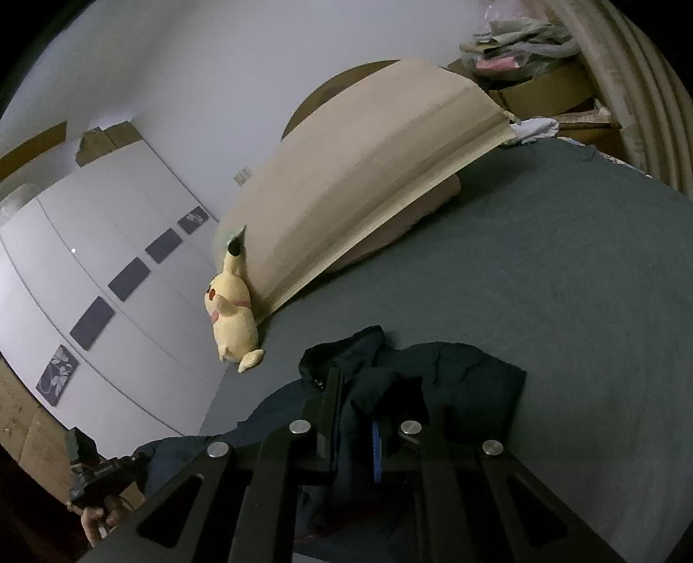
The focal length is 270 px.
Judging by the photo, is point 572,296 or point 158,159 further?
point 158,159

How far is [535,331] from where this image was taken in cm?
27.8

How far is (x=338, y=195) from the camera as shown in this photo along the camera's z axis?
615 millimetres

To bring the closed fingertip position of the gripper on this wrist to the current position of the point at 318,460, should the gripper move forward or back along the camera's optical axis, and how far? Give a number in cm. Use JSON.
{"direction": "back", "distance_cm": 5.7}

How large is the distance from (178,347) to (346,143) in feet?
5.113

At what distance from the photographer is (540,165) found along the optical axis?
0.506m

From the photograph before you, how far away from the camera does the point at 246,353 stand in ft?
2.505

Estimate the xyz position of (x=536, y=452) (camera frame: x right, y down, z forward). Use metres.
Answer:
(0.186, 0.147, 0.185)

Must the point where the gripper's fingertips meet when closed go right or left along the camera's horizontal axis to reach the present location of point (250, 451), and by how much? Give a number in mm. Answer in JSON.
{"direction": "left", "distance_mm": 33}

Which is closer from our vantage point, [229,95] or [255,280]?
[255,280]

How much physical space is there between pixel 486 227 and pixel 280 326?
641 millimetres

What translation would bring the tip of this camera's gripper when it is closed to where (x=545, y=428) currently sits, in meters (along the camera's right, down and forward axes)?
(0.197, 0.090, 0.065)

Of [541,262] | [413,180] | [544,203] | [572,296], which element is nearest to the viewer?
[572,296]

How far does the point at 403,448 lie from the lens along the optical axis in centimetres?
7.8

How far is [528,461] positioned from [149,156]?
2900 millimetres

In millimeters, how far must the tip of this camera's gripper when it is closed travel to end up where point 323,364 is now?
349

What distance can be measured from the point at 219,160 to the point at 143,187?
2.302ft

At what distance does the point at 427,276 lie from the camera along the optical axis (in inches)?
20.33

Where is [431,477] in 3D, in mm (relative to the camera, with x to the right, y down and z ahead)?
(22, 47, 59)

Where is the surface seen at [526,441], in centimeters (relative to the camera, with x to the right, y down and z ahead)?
(18.0, 14.0, 20.1)

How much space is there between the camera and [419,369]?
1.132ft

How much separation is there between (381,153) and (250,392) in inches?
26.13

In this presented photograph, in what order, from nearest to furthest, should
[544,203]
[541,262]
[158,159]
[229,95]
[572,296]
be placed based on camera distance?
[572,296] → [541,262] → [544,203] → [229,95] → [158,159]

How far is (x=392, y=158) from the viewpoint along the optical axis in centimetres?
52.8

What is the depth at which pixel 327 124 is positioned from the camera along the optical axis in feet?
2.093

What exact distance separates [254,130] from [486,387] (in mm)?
2090

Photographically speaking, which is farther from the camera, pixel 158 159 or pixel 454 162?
pixel 158 159
